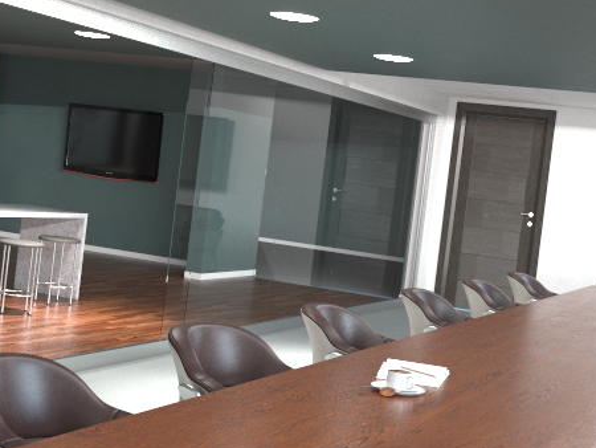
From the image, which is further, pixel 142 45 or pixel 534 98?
pixel 534 98

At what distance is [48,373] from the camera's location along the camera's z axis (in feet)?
9.11

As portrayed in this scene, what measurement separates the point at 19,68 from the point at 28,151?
1033mm

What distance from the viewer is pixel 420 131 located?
38.5 feet

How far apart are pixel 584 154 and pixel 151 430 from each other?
32.3 ft

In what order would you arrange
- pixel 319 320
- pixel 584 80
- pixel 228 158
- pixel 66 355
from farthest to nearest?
1. pixel 228 158
2. pixel 584 80
3. pixel 66 355
4. pixel 319 320

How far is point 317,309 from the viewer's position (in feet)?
14.6

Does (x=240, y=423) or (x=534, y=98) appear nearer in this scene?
(x=240, y=423)

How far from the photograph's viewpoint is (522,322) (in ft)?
17.1

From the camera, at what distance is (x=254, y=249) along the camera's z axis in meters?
8.51

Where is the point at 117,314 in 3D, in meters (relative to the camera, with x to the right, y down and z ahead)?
(-1.37, 0.69, 8.93)

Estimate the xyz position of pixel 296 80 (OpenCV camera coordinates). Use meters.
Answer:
(-0.01, -1.07, 8.75)

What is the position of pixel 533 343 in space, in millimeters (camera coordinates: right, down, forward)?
(900, 459, 4501)

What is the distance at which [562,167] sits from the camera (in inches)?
462

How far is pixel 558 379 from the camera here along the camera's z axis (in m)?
3.69

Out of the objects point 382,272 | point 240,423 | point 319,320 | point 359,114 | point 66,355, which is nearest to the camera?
point 240,423

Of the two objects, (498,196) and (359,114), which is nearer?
(359,114)

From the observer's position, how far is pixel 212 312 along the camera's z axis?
315 inches

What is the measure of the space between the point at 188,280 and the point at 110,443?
17.7ft

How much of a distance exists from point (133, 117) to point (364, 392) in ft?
35.6

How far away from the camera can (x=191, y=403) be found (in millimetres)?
2696

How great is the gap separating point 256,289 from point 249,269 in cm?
22

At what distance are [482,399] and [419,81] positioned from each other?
7898mm
